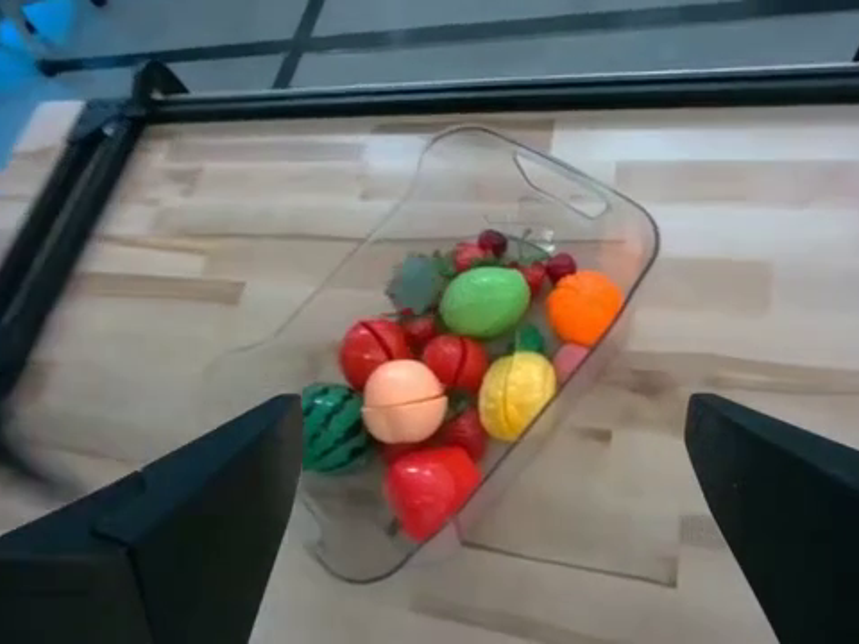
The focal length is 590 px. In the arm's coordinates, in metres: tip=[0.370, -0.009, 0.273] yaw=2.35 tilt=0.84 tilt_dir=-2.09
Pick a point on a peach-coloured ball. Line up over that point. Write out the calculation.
Peach-coloured ball: at (407, 401)
Where the gripper would land: (610, 537)
Offset right in the picture ≈ -0.106 m
Offset up in the picture ≈ 0.072 m
Picture right, in the arm's axes = (cos(yaw), sin(yaw)) = (cos(2.35), sin(2.35)) = (-0.703, 0.711)
Picture up, in the arm's axes = (-sin(yaw), cos(yaw)) = (-0.711, -0.703)
Move = offset right × picture right + offset up × picture up = -0.106 × (-0.703, 0.711) + 0.072 × (-0.711, -0.703) = (0.023, -0.126) m
New position = tip + move = (0.370, -0.009) + (0.023, -0.126) = (0.393, -0.135) m
Length of the move = √(0.023² + (-0.126)²) = 0.128 m
Lined up before the move (within 0.02 m)? 0.128 ≥ 0.02, so no
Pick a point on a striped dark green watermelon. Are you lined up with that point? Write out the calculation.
Striped dark green watermelon: at (339, 440)
Where the gripper would land: (610, 537)
Offset right in the picture ≈ -0.159 m
Offset up in the picture ≈ 0.057 m
Picture right, in the arm's axes = (cos(yaw), sin(yaw)) = (cos(2.35), sin(2.35)) = (-0.703, 0.711)
Picture up, in the arm's axes = (-sin(yaw), cos(yaw)) = (-0.711, -0.703)
Move = offset right × picture right + offset up × picture up = -0.159 × (-0.703, 0.711) + 0.057 × (-0.711, -0.703) = (0.071, -0.153) m
New position = tip + move = (0.370, -0.009) + (0.071, -0.153) = (0.441, -0.162) m
Length of the move = √(0.071² + (-0.153)²) = 0.169 m
Lined up (within 0.02 m)? 0.169 ≥ 0.02, so no
